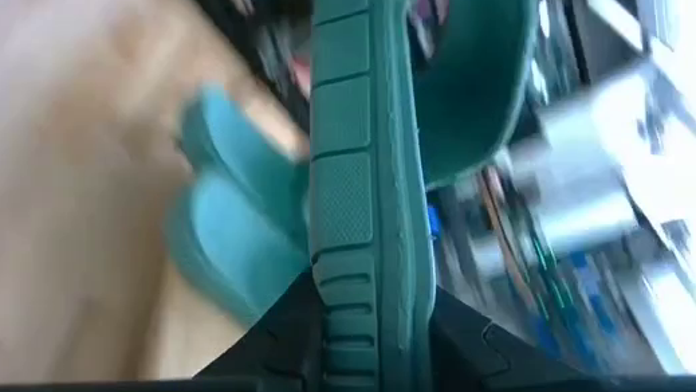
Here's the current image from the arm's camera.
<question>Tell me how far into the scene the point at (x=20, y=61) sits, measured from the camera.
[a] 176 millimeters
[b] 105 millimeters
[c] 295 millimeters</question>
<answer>c</answer>
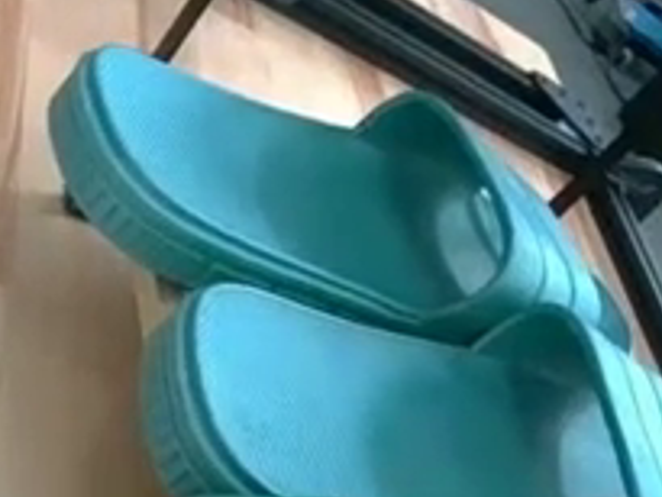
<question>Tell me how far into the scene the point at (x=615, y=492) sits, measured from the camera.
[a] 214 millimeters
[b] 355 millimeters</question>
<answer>b</answer>
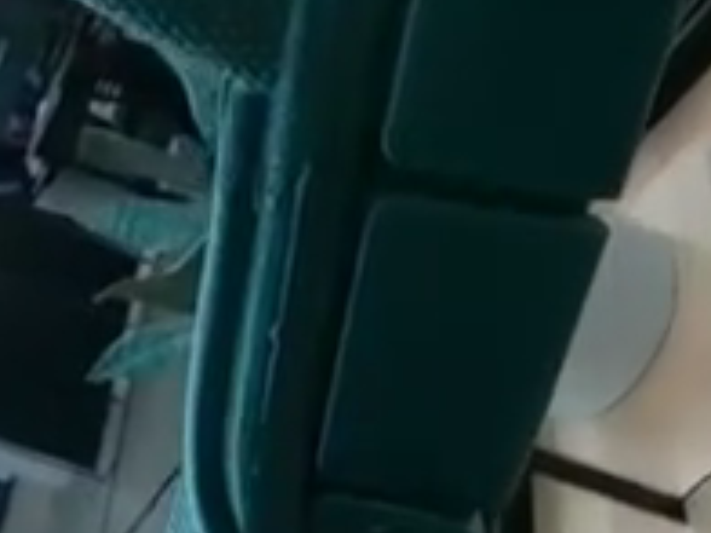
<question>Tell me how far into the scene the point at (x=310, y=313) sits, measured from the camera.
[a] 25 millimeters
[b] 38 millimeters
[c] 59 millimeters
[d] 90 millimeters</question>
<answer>d</answer>
